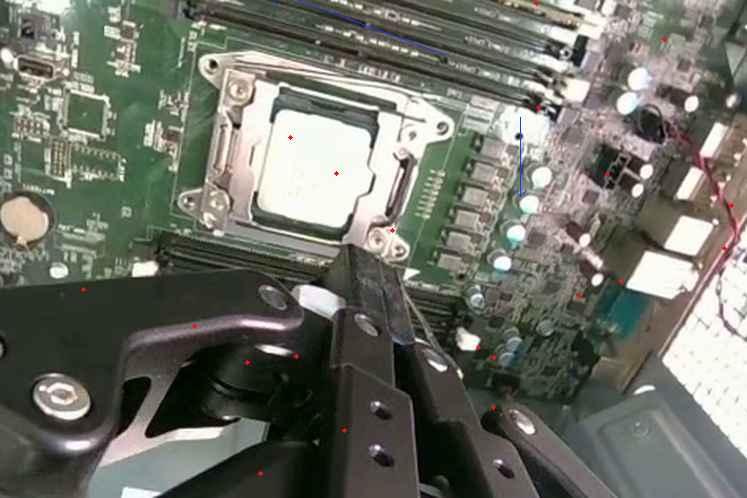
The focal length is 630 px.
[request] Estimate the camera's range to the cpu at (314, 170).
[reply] ~25.1 centimeters
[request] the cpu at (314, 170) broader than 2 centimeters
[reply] yes
